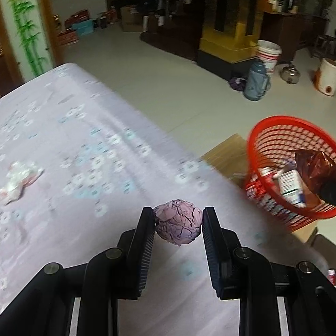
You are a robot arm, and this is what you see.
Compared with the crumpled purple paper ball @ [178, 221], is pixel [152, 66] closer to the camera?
no
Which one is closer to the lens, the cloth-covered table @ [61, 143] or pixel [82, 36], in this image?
cloth-covered table @ [61, 143]
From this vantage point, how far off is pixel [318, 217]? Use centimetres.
22.3
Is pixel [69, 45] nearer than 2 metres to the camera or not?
no
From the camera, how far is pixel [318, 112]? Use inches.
64.6
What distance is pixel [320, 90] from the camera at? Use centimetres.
189.4
